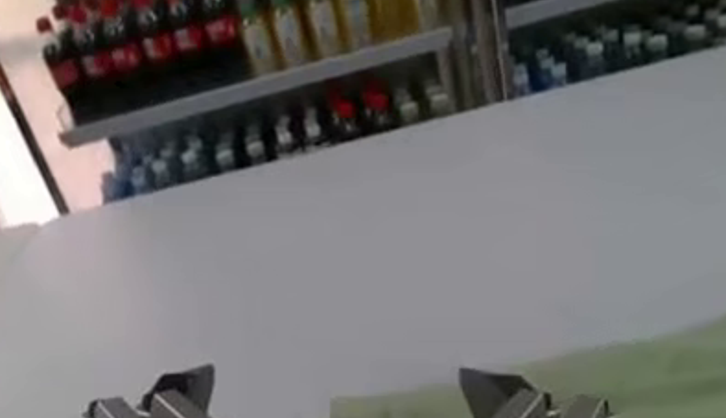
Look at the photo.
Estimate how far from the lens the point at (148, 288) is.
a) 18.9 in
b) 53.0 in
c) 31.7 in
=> a
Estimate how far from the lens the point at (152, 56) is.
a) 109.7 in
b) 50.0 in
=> b
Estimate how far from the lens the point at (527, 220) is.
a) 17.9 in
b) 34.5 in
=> a
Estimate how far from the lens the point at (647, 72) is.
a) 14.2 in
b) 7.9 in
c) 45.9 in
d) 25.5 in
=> d
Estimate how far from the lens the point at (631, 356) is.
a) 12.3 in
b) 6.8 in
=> a
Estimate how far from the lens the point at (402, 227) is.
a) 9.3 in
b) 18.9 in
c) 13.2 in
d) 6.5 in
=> b
